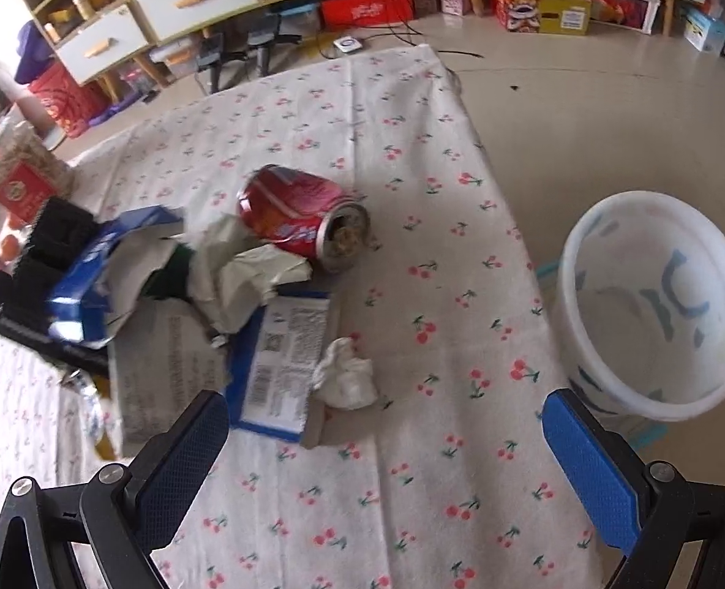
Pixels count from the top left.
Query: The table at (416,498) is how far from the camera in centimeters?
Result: 18.6 cm
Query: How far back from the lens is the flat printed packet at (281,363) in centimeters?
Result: 21.1 cm
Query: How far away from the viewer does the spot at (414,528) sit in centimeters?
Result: 17.9 cm
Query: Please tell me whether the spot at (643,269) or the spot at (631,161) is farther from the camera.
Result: the spot at (631,161)
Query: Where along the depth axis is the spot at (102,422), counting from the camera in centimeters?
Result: 22.1 cm
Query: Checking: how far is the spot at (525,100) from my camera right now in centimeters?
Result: 71.7 cm
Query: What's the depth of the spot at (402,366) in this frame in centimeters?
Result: 22.0 cm
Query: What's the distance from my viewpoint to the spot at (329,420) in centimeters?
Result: 21.4 cm
